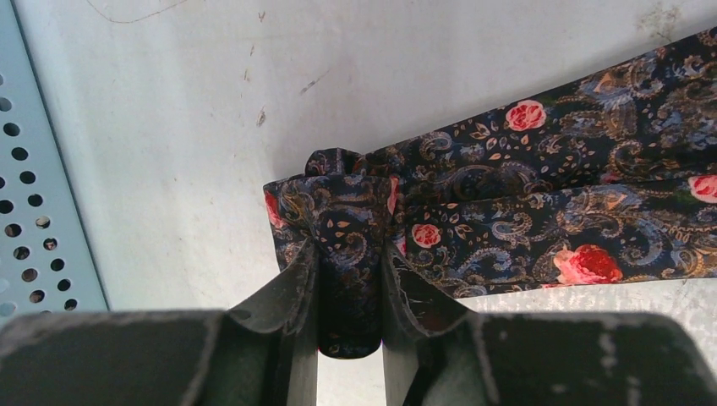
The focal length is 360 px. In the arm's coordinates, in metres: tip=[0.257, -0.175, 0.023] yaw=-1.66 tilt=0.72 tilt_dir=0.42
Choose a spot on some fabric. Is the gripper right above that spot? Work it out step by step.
Fabric: pixel (554, 194)
Where the gripper would land: (371, 232)
Gap right in the picture ≈ 0.070 m
Gap up in the picture ≈ 0.027 m
Picture right, in the arm's axes = (cos(yaw), sin(yaw)) = (cos(-1.66), sin(-1.66)) = (-0.089, -0.996)
Picture up, in the arm's axes = (-sin(yaw), cos(yaw)) = (0.996, -0.089)
Move = gap right × picture right + gap up × picture up = 0.070 × (-0.089, -0.996) + 0.027 × (0.996, -0.089) = (0.021, -0.072) m
New position = tip + move = (0.257, -0.175) + (0.021, -0.072) = (0.278, -0.247) m
Length of the move = √(0.021² + (-0.072)²) = 0.075 m
Lined up (within 0.02 m)? 0.075 ≥ 0.02, so no
